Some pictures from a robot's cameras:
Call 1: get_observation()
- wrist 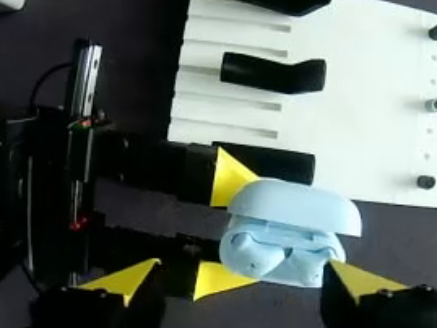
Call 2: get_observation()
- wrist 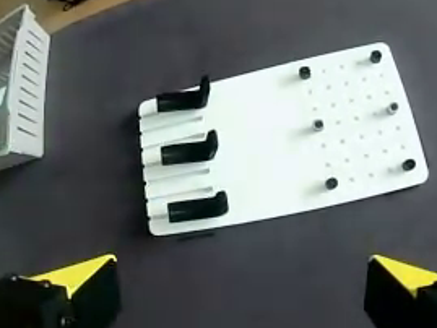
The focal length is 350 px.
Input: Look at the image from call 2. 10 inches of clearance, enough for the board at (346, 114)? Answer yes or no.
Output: Yes
